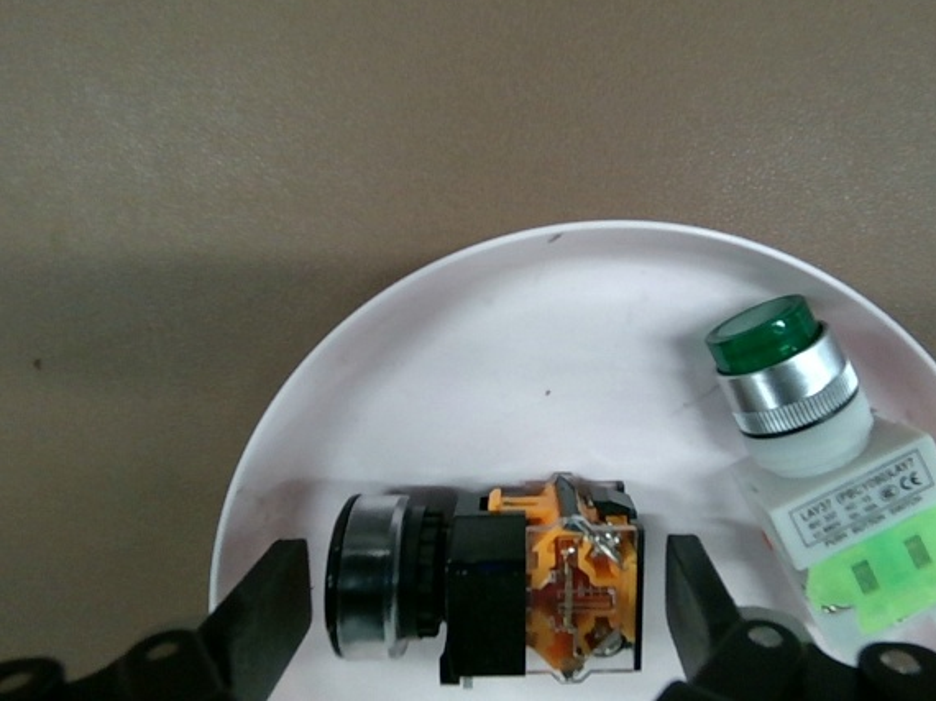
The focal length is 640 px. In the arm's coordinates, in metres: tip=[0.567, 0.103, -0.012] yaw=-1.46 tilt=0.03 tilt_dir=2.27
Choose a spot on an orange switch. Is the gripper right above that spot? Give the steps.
Orange switch: pixel (544, 588)
Spot straight below the gripper: (490, 554)
Offset right in the picture ≈ 0.014 m
Offset up in the picture ≈ 0.007 m (measured in the arm's xy plane; from this camera angle, the point appears below the landing spot)
Picture right, in the arm's axes = (cos(yaw), sin(yaw)) = (cos(-1.46), sin(-1.46)) = (0.111, -0.994)
Picture up, in the arm's axes = (-sin(yaw), cos(yaw)) = (0.994, 0.111)
Move = offset right × picture right + offset up × picture up = 0.014 × (0.111, -0.994) + 0.007 × (0.994, 0.111) = (0.009, -0.013) m
Target = tip + move = (0.567, 0.103) + (0.009, -0.013) = (0.576, 0.090) m
Distance to move = √(0.009² + (-0.013)²) = 0.016 m
Lined up (within 0.02 m)? 0.016 < 0.02, so yes
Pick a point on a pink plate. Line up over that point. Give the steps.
Pink plate: pixel (544, 325)
Spot straight below the gripper: (490, 554)
Offset right in the picture ≈ 0.015 m
Offset up in the picture ≈ 0.060 m
Picture right, in the arm's axes = (cos(yaw), sin(yaw)) = (cos(-1.46), sin(-1.46)) = (0.111, -0.994)
Picture up, in the arm's axes = (-sin(yaw), cos(yaw)) = (0.994, 0.111)
Move = offset right × picture right + offset up × picture up = 0.015 × (0.111, -0.994) + 0.060 × (0.994, 0.111) = (0.061, -0.008) m
Target = tip + move = (0.567, 0.103) + (0.061, -0.008) = (0.628, 0.095) m
Distance to move = √(0.061² + (-0.008)²) = 0.062 m
Already lined up (within 0.02 m)? 0.062 ≥ 0.02, so no
